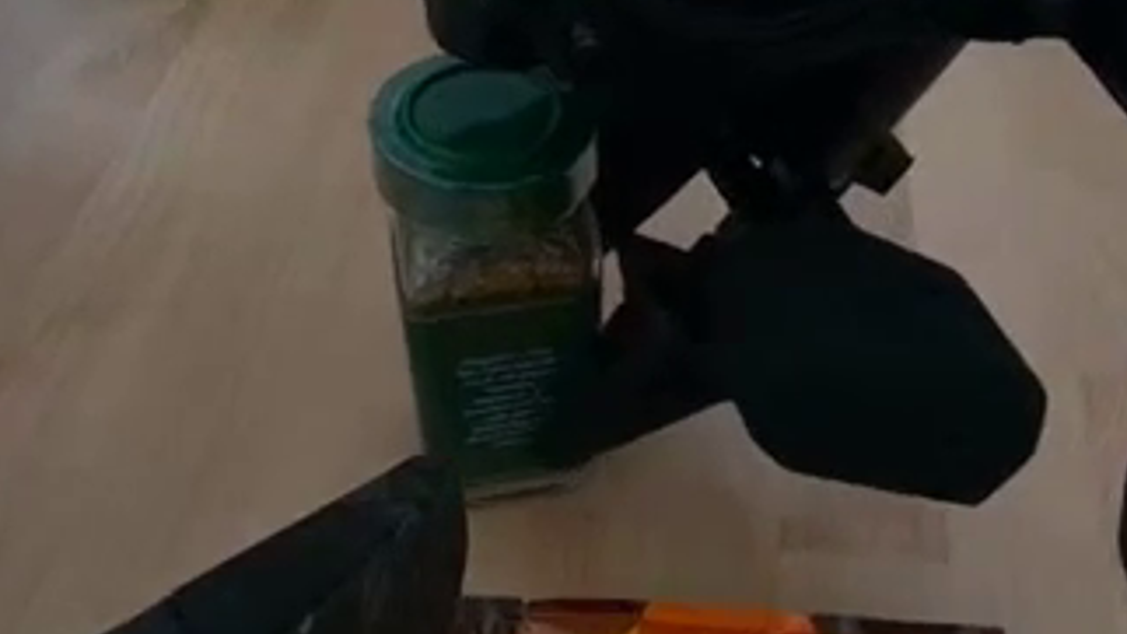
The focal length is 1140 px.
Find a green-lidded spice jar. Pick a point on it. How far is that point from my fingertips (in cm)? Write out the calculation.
Where the fingertips would meet: at (802, 510), depth: about 11.0 cm
Green-lidded spice jar: at (484, 138), depth: about 20.8 cm
Forward = object depth - fingertip depth = 20.8 - 11.0 = 9.8 cm
Right of the fingertips: about -4.9 cm
Down from the fingertips: about -5.1 cm
Distance = sqrt(forward^2 + right^2 + down^2) = sqrt(9.8^2 + (-4.9)^2 + (-5.1)^2) = 12.1 cm
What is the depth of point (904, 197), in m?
0.378
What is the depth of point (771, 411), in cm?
17.6
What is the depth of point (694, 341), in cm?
20.2
